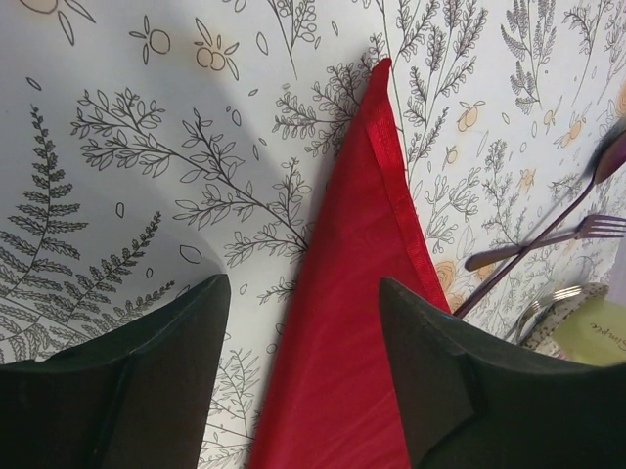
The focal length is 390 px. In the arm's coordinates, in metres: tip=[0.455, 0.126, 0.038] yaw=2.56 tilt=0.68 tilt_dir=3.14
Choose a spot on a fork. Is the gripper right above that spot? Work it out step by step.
Fork: at (597, 227)
Spot straight below the gripper: (278, 262)
Error right in the picture: about 0.321 m
Error up in the picture: about -0.074 m (measured parallel to the ground, though from here the point appears above the landing spot)
Picture right, in the arm's axes = (cos(yaw), sin(yaw)) = (cos(2.56), sin(2.56)) = (-0.836, 0.549)
Picture up, in the arm's axes = (-sin(yaw), cos(yaw)) = (-0.549, -0.836)
Move = error right * picture right + error up * picture up = 0.321 * (-0.836, 0.549) + (-0.074) * (-0.549, -0.836) = (-0.228, 0.238) m
Target = tip + move = (0.455, 0.126) + (-0.228, 0.238) = (0.227, 0.364) m
Length of the move = sqrt((-0.228)^2 + 0.238^2) = 0.330 m
Lined up (within 0.02 m)? 0.330 >= 0.02, so no
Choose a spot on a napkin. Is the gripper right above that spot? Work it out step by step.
Napkin: at (331, 415)
Spot straight below the gripper: (278, 262)
Error right in the picture: about 0.036 m
Error up in the picture: about -0.135 m
Picture right, in the arm's axes = (cos(yaw), sin(yaw)) = (cos(2.56), sin(2.56)) = (-0.836, 0.549)
Picture up, in the arm's axes = (-sin(yaw), cos(yaw)) = (-0.549, -0.836)
Move = error right * picture right + error up * picture up = 0.036 * (-0.836, 0.549) + (-0.135) * (-0.549, -0.836) = (0.044, 0.133) m
Target = tip + move = (0.455, 0.126) + (0.044, 0.133) = (0.499, 0.259) m
Length of the move = sqrt(0.044^2 + 0.133^2) = 0.140 m
Lined up (within 0.02 m)? 0.140 >= 0.02, so no
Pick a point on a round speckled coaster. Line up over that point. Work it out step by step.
Round speckled coaster: at (538, 341)
Spot straight below the gripper: (278, 262)
Error right in the picture: about 0.284 m
Error up in the picture: about -0.192 m
Picture right, in the arm's axes = (cos(yaw), sin(yaw)) = (cos(2.56), sin(2.56)) = (-0.836, 0.549)
Picture up, in the arm's axes = (-sin(yaw), cos(yaw)) = (-0.549, -0.836)
Move = error right * picture right + error up * picture up = 0.284 * (-0.836, 0.549) + (-0.192) * (-0.549, -0.836) = (-0.132, 0.316) m
Target = tip + move = (0.455, 0.126) + (-0.132, 0.316) = (0.323, 0.442) m
Length of the move = sqrt((-0.132)^2 + 0.316^2) = 0.342 m
Lined up before the move (within 0.02 m)? 0.342 >= 0.02, so no
